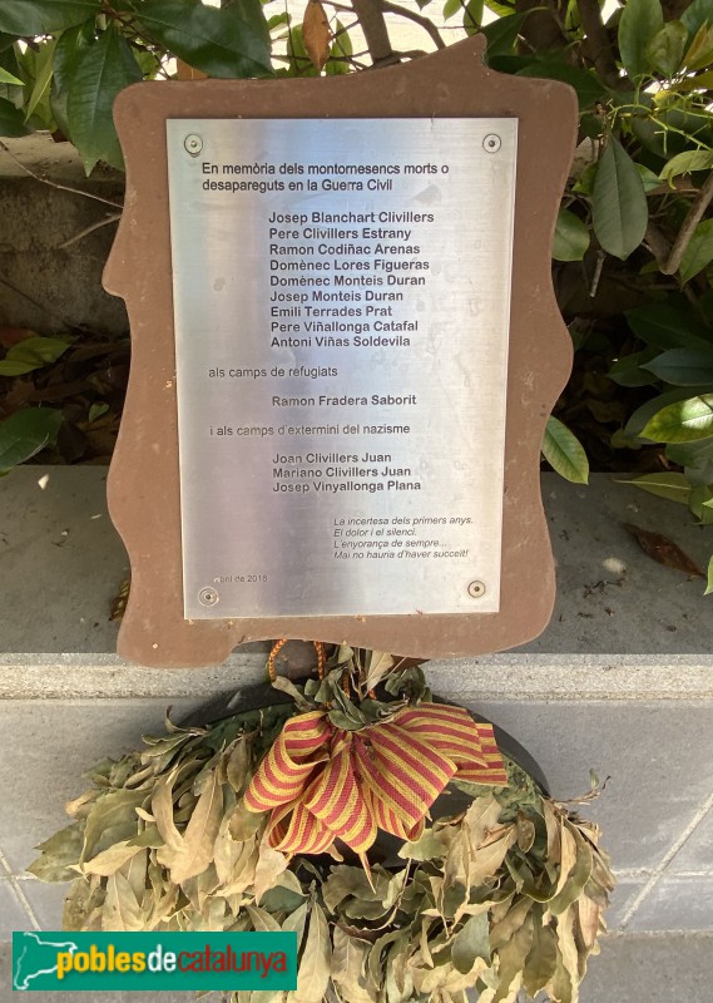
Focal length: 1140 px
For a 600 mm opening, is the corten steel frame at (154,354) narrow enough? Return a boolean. true
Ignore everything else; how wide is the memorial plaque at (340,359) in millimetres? 303
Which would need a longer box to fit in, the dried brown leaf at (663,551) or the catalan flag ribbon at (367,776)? catalan flag ribbon
